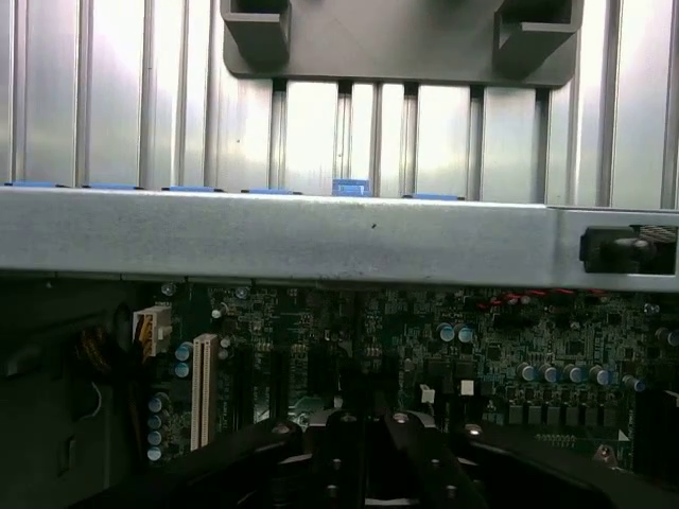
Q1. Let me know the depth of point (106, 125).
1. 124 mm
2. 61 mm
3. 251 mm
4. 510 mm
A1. 3

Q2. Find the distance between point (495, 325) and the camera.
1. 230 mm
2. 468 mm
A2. 1

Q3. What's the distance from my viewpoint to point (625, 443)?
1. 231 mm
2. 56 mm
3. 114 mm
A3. 1

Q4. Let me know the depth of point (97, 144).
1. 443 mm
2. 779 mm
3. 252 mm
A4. 3

